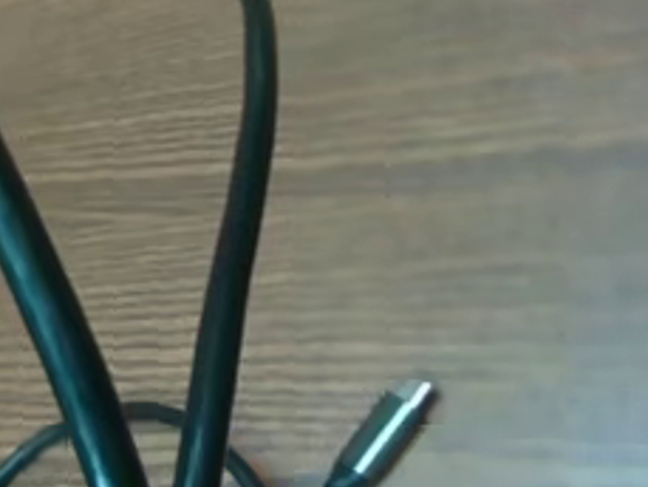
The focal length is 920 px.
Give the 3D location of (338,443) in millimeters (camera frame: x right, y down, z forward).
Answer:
(3, 51, 235)

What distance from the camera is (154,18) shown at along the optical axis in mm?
336

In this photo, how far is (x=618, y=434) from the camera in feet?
0.697

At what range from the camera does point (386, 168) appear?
10.57 inches

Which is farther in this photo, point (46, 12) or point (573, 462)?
point (46, 12)

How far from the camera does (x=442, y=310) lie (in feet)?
0.792

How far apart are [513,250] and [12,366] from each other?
0.158 meters

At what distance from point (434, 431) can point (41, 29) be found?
232 millimetres

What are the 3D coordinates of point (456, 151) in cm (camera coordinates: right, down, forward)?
(3.5, -2.5, 26.2)

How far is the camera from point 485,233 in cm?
24.7

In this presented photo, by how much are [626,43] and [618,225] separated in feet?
0.177

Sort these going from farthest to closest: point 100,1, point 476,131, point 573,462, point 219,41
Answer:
point 100,1, point 219,41, point 476,131, point 573,462

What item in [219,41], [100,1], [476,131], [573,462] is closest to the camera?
[573,462]

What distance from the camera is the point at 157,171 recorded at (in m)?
0.300

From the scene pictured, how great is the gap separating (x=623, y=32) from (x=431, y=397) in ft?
0.367

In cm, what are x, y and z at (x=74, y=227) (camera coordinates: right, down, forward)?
(-8.4, -0.5, 30.3)

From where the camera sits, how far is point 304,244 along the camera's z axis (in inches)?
10.50

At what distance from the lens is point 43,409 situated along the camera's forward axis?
273 millimetres

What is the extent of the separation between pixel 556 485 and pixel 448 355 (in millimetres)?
41

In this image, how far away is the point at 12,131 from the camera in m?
0.337

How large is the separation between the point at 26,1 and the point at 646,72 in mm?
243
